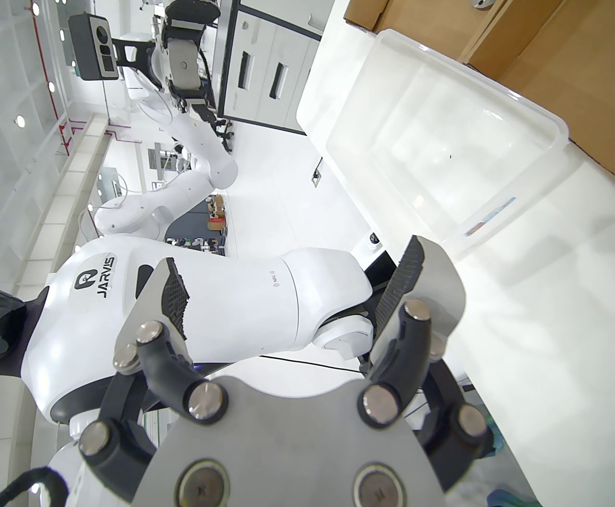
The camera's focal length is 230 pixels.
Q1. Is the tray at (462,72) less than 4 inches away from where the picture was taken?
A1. no

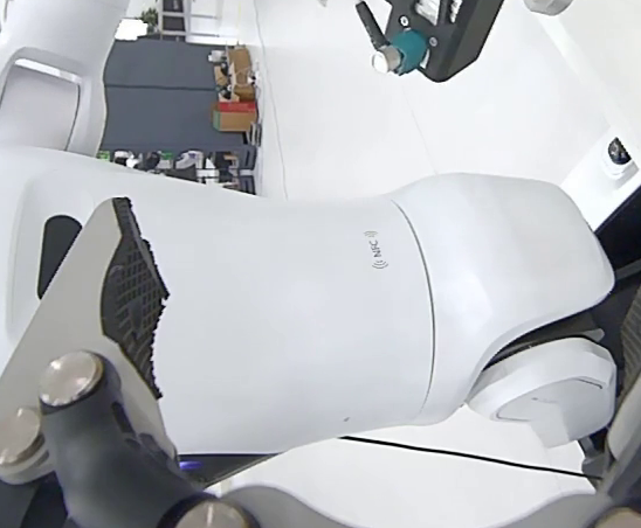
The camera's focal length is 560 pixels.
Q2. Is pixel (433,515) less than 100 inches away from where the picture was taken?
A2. yes

